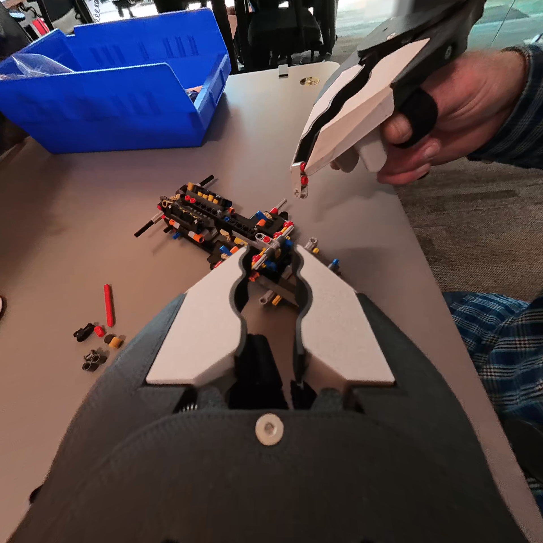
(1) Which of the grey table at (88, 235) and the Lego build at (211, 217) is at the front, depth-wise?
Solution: The Lego build
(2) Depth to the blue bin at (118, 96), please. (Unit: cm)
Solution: 28.6 centimeters
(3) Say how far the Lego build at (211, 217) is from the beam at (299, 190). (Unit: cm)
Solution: 10.7 centimeters
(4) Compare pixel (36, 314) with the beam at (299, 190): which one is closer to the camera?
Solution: The beam at (299, 190)
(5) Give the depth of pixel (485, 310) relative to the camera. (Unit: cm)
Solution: 26.2 centimeters
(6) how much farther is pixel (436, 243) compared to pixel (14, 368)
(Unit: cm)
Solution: 88.3 centimeters
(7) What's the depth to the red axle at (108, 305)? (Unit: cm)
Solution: 21.6 centimeters
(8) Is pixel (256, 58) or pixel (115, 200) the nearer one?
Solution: Pixel (115, 200)
